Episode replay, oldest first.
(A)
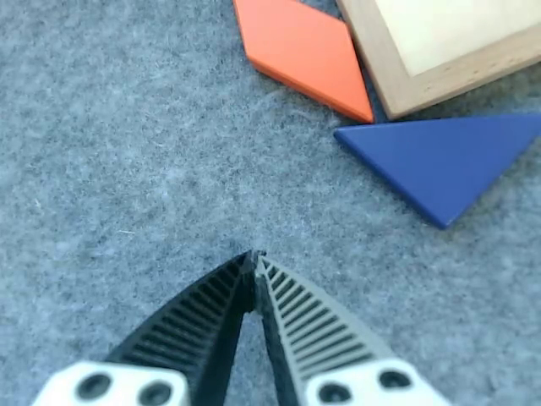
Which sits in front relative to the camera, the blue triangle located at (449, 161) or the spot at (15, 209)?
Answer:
the blue triangle located at (449, 161)
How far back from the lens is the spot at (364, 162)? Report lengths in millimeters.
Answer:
~127 mm
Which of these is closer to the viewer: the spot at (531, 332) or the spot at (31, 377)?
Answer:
the spot at (531, 332)
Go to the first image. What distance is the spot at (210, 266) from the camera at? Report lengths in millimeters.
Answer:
~140 mm
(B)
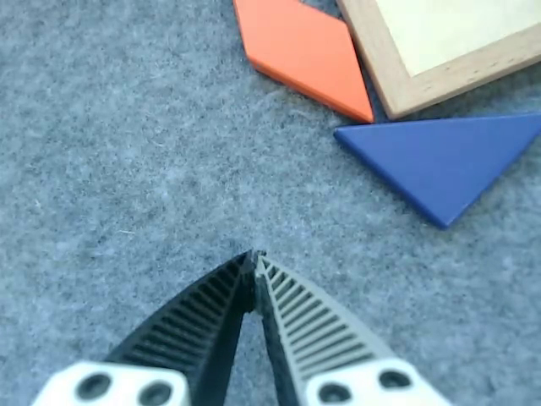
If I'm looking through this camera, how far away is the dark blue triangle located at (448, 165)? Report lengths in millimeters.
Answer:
~120 mm
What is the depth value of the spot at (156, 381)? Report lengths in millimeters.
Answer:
~71 mm
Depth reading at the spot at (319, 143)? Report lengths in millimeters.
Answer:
~136 mm
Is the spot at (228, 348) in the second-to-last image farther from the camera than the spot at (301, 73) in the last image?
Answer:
no
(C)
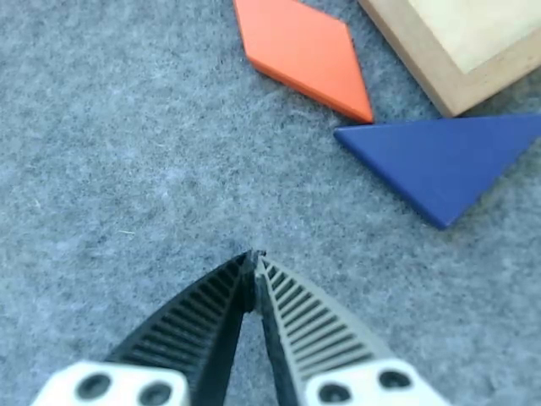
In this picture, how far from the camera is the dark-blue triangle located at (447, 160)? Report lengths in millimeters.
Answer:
~120 mm
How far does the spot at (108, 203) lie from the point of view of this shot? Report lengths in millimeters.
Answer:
~148 mm
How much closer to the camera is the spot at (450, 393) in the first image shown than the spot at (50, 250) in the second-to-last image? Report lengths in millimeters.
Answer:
28 mm
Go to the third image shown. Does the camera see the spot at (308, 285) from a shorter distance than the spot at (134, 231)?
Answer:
yes
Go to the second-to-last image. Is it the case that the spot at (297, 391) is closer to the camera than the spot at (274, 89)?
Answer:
yes
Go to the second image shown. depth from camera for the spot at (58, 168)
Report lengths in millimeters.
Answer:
~153 mm
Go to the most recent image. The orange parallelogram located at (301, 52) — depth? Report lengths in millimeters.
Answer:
~130 mm
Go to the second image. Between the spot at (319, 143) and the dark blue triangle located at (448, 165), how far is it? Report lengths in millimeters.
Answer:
~42 mm
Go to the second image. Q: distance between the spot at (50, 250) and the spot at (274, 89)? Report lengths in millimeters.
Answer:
~107 mm
